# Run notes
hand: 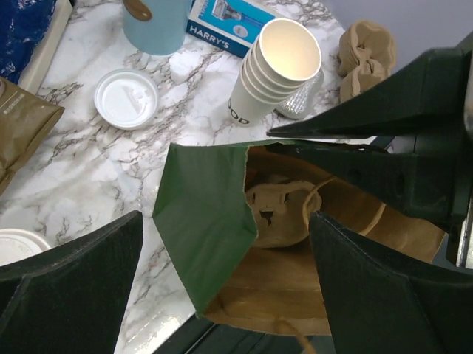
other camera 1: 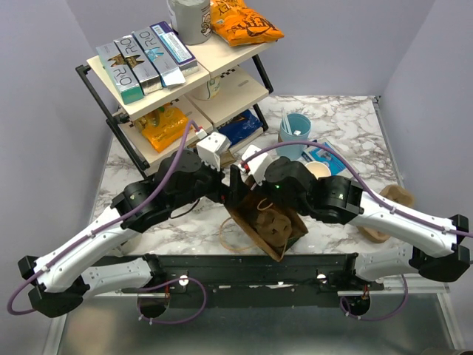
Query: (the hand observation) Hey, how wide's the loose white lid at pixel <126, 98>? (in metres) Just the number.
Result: 0.09
